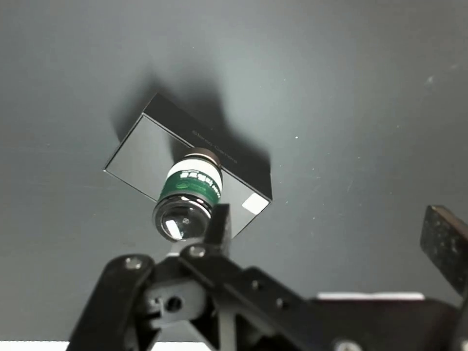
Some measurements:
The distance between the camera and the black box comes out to 0.428 m.
